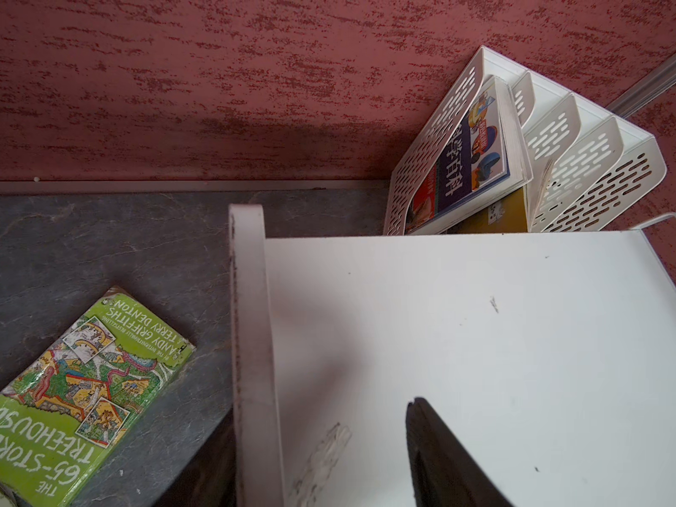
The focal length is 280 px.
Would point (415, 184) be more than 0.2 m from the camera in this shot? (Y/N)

Y.

